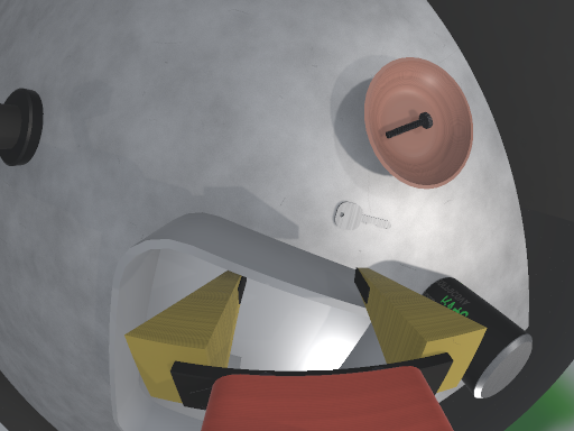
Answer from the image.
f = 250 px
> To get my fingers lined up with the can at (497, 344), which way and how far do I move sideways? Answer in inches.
I'd say 5.6 in right.
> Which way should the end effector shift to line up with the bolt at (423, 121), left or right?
The answer is right.
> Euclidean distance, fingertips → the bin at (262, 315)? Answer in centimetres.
Distance is 9.0 cm.
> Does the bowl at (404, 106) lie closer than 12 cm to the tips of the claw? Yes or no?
No.
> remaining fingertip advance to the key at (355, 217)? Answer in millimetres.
55 mm from the fingertips.
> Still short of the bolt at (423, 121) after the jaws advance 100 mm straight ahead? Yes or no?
No.
